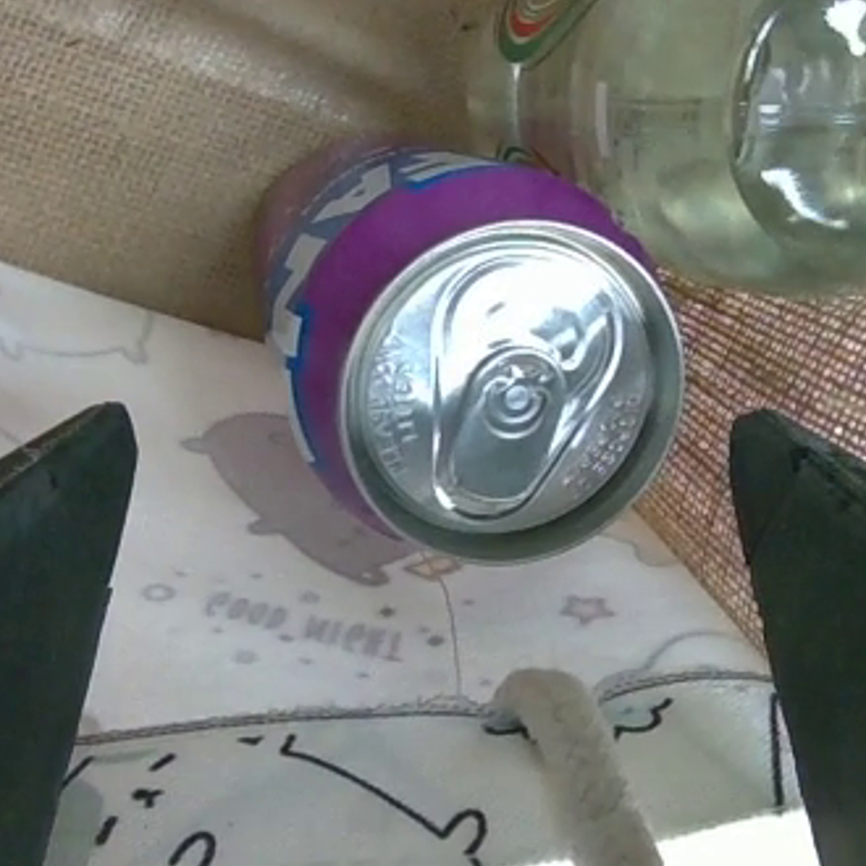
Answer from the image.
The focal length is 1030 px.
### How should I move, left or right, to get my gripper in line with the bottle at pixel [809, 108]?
right

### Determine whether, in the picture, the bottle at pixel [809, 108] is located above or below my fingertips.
above

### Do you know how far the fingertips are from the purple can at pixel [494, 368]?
1.3 cm

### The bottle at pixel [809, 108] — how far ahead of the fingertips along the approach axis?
3.0 cm

